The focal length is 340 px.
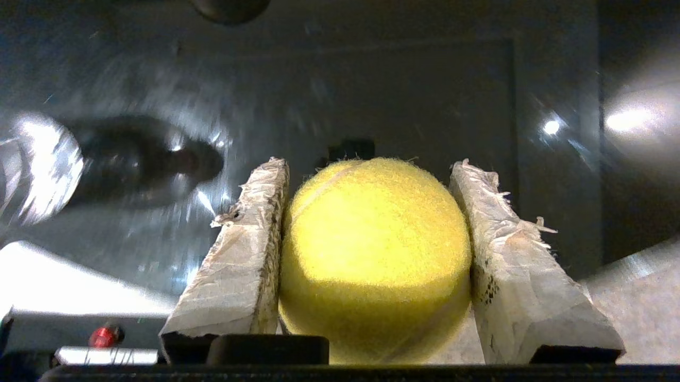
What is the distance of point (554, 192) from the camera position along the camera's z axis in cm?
27.7

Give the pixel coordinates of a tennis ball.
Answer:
[374,254]

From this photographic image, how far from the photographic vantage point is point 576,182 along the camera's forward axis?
0.905 ft
